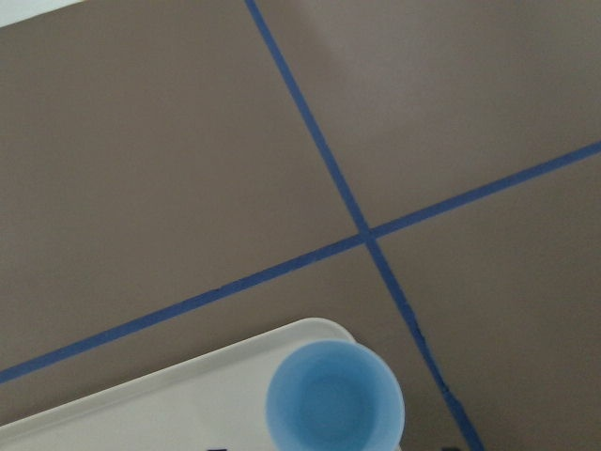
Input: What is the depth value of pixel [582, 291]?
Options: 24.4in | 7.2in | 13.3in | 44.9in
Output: 13.3in
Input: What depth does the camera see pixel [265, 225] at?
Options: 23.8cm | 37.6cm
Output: 37.6cm
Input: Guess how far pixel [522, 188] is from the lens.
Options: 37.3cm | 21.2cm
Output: 37.3cm
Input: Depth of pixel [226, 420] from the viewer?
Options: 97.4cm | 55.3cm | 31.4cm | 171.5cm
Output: 31.4cm
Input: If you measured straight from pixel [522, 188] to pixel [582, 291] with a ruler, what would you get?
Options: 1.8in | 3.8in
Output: 3.8in
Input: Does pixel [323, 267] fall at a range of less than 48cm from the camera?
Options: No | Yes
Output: Yes
